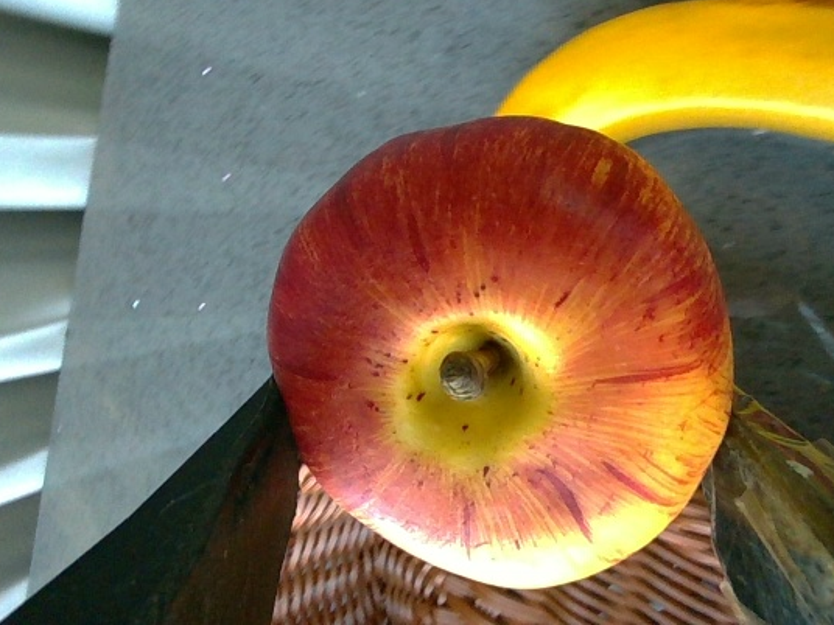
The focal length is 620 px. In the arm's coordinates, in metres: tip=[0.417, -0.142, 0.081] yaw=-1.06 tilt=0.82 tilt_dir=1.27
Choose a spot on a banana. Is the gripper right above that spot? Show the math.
Banana: pixel (833, 69)
Spot straight below the gripper: (487, 391)
Offset right in the image ≈ 0.044 m
Offset up in the image ≈ 0.076 m
Image right, in the arm's axes = (cos(yaw), sin(yaw)) = (cos(-1.06), sin(-1.06)) = (0.489, -0.872)
Image up, in the arm's axes = (-sin(yaw), cos(yaw)) = (0.872, 0.489)
Move = offset right × image right + offset up × image up = 0.044 × (0.489, -0.872) + 0.076 × (0.872, 0.489) = (0.088, -0.001) m
Goal = tip + move = (0.417, -0.142) + (0.088, -0.001) = (0.505, -0.143) m
Length of the move = √(0.088² + (-0.001)²) = 0.088 m
Lined up (within 0.02 m)? 0.088 ≥ 0.02, so no
